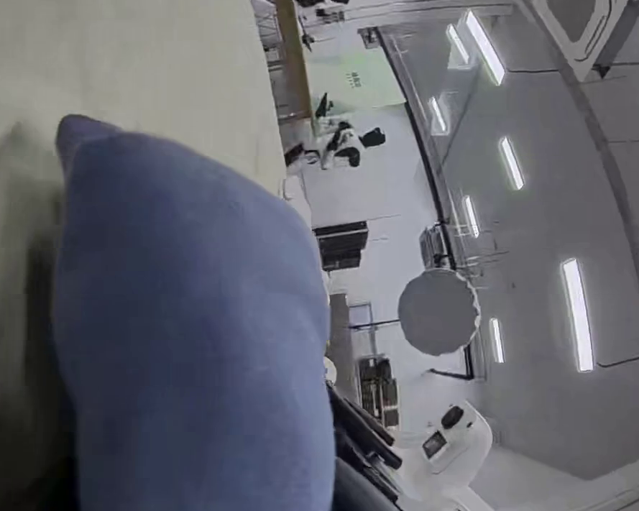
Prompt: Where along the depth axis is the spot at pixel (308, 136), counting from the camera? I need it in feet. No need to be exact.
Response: 14

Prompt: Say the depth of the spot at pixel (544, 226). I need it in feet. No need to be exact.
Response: 24

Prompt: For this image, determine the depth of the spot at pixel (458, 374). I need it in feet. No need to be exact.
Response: 30

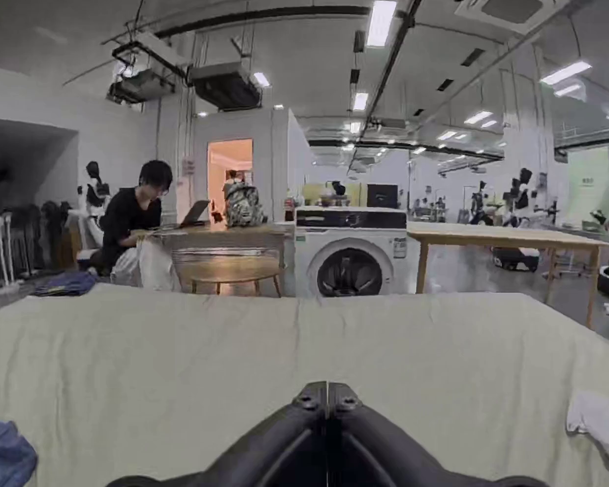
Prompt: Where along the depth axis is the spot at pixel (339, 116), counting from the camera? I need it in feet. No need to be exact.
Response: 27

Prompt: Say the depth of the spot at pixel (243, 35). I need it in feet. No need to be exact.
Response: 18

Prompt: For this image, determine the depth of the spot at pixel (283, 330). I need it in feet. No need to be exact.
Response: 2

